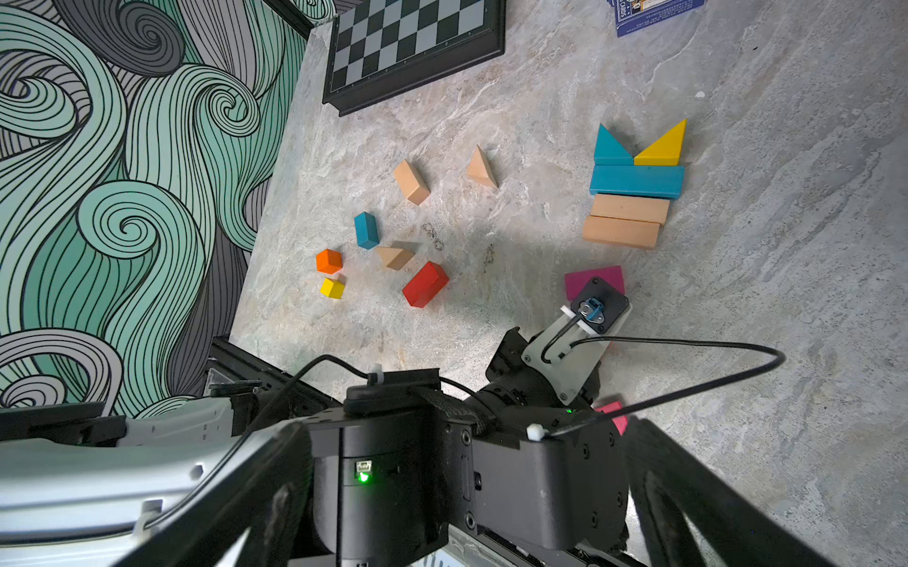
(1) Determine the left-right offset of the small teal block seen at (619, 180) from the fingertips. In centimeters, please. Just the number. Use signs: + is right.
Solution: 17.4
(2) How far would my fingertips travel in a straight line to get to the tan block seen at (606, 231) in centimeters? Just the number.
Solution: 32.5
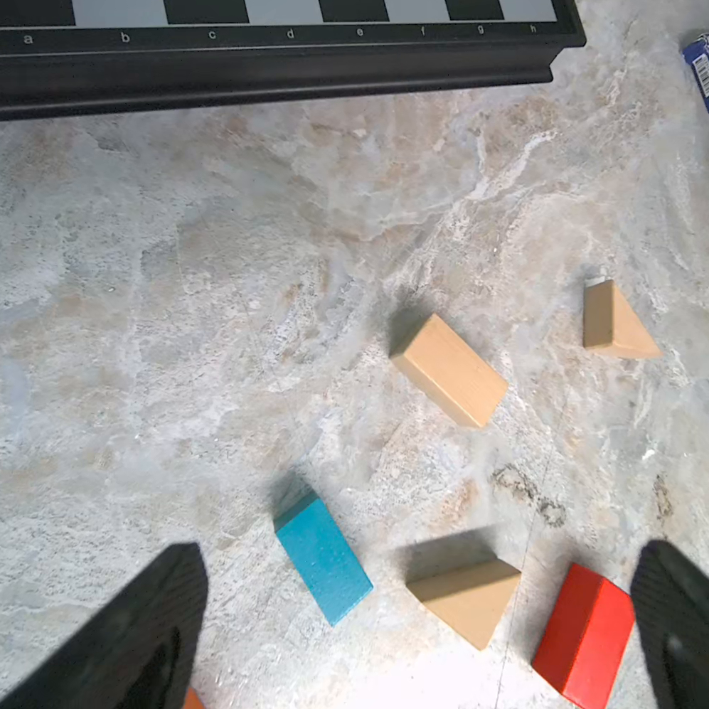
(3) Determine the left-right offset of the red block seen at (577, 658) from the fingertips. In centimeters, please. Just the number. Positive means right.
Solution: 8.6
